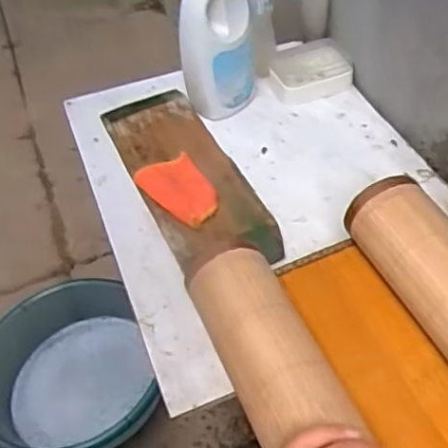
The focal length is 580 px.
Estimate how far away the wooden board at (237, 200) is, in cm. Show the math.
Opposite edges: (177, 90), (272, 265)
Actual span ≈ 28.3 cm
Span in the image = √((272 − 177)² + (265 − 90)²) = 199 px
Depth = focal length × actual span ÷ span in the image = 580 × 28.3 ÷ 199 = 82.5 cm
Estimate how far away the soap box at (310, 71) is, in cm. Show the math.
Opposite edges: (268, 83), (350, 60)
Actual span ≈ 13.9 cm
Span in the image = √((350 − 268)² + (83 − 60)²) = 85 px
Depth = focal length × actual span ÷ span in the image = 580 × 13.9 ÷ 85 = 94.8 cm
